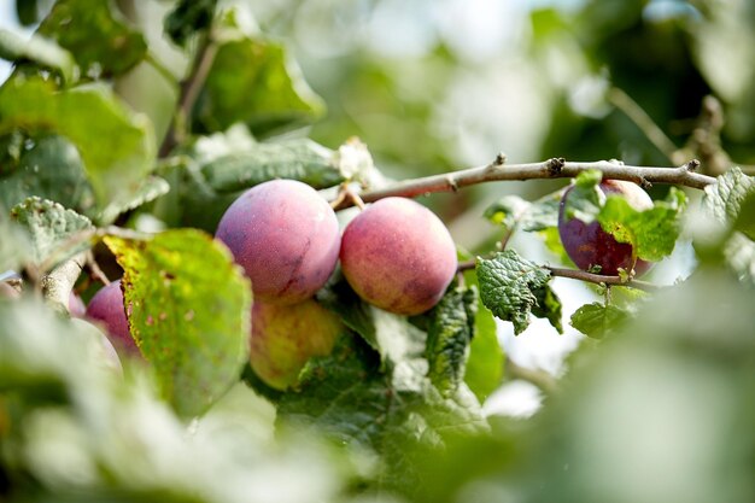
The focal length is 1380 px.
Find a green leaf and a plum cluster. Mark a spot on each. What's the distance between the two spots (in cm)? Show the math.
Green leaf: pixel (375, 402), depth ≈ 52.3 cm
Plum cluster: pixel (303, 267), depth ≈ 49.2 cm
Difference across the image ≈ 5.8 cm
Depth difference = 52.3 − 49.2 = 3.1 cm
Total distance = √(difference across the image² + depth difference²) = √(5.8² + 3.1²) = 6.6 cm
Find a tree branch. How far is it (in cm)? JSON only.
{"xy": [534, 174], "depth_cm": 49.1}
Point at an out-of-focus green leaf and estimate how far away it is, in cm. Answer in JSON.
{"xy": [187, 314], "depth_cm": 40.9}
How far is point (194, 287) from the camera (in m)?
0.408
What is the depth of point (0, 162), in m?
0.548
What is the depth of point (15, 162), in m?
0.549
